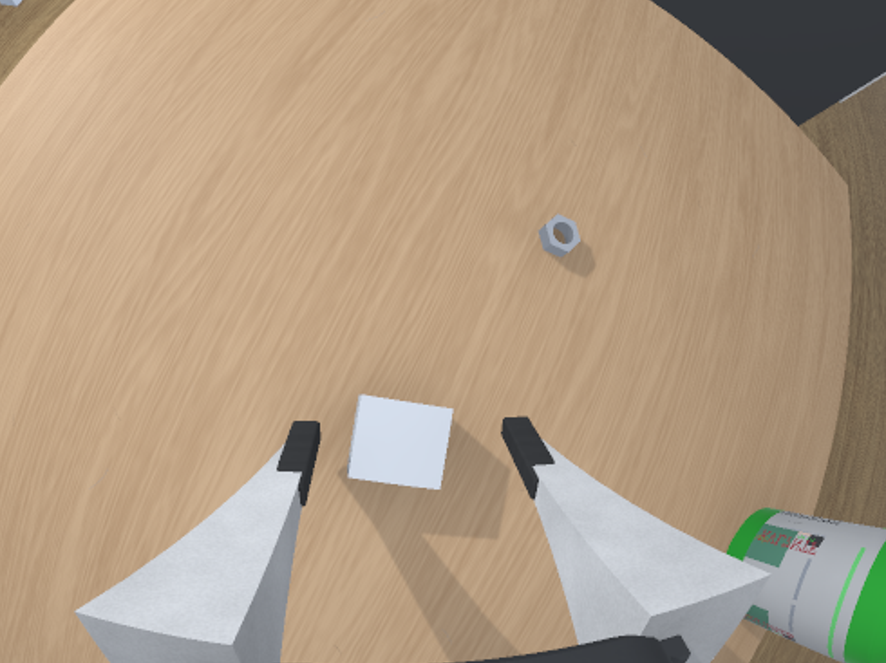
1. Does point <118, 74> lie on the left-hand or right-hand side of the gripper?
left
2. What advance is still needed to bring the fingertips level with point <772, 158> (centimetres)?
11 cm
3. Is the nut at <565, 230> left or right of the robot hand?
right
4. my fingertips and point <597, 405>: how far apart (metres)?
0.09 m
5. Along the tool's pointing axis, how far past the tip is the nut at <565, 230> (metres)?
0.06 m
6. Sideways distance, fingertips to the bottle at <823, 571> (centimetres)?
right 19 cm
